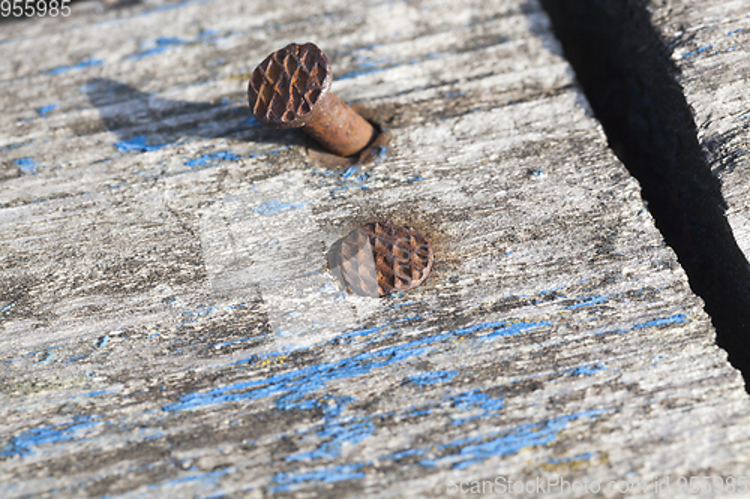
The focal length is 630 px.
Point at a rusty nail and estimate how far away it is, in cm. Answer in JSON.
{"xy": [306, 99], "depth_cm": 6.0}
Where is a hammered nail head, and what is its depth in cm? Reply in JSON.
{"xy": [383, 259], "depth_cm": 6.0}
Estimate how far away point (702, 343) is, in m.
0.055
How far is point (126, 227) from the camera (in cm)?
6.5
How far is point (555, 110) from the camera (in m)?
0.068
